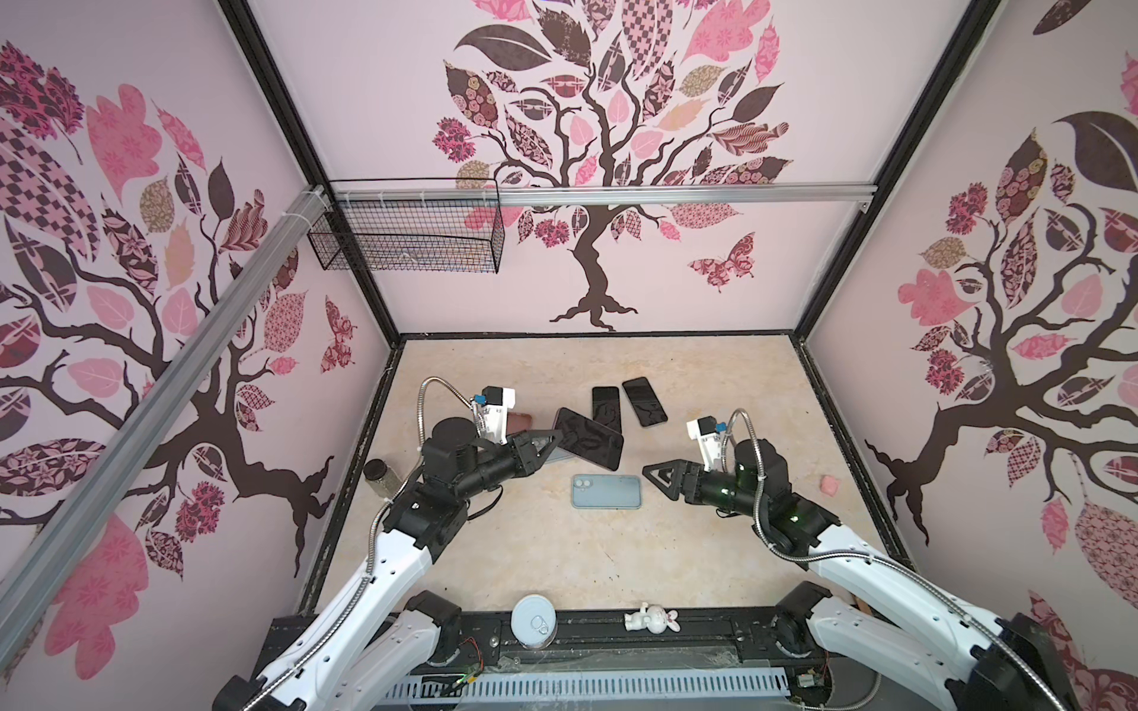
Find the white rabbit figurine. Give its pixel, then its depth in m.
(653, 618), 0.746 m
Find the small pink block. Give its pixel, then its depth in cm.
(828, 484), 92.7 cm
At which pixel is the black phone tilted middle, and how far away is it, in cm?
(642, 397), 108.3 cm
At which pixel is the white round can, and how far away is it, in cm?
(534, 623), 72.1 cm
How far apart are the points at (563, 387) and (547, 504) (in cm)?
32.2
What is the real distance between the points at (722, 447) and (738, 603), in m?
0.325
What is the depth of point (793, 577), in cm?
82.7
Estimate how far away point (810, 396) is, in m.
1.105
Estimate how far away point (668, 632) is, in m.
0.752
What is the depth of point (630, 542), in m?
0.868
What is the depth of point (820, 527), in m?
0.576
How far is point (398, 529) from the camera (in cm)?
52.0
